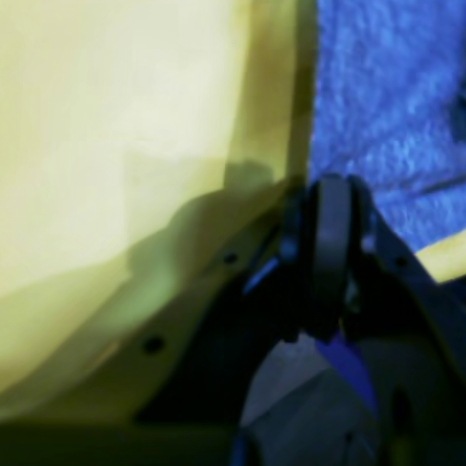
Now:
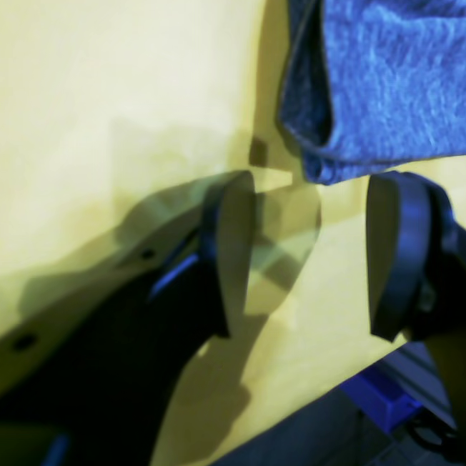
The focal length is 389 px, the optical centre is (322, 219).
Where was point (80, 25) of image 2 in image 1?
out of view
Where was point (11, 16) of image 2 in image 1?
out of view
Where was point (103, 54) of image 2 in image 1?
out of view
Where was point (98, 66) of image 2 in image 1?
out of view
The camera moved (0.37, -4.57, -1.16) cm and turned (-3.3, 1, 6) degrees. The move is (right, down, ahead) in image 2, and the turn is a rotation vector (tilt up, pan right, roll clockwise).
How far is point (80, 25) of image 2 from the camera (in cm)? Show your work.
Same point in image 1: out of view, so can't triangulate
Depth by eye ≈ 8.0 cm
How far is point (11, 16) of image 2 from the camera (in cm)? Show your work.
Same point in image 1: out of view, so can't triangulate
Depth by eye ≈ 7.3 cm
